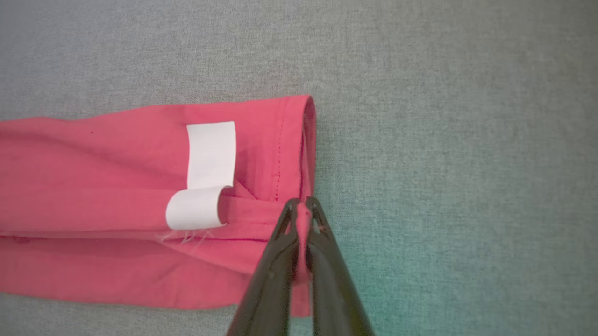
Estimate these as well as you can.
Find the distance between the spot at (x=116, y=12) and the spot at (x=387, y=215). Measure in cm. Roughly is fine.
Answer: Approximately 27 centimeters.
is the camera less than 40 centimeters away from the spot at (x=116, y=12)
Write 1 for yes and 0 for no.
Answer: 1
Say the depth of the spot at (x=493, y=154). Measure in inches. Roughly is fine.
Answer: It's 5 inches away.
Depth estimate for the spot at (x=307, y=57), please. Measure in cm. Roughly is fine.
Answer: About 15 centimeters.
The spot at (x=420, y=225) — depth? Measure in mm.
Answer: 124 millimeters from the camera.
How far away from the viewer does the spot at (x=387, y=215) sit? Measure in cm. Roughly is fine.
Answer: It's about 13 centimeters away.
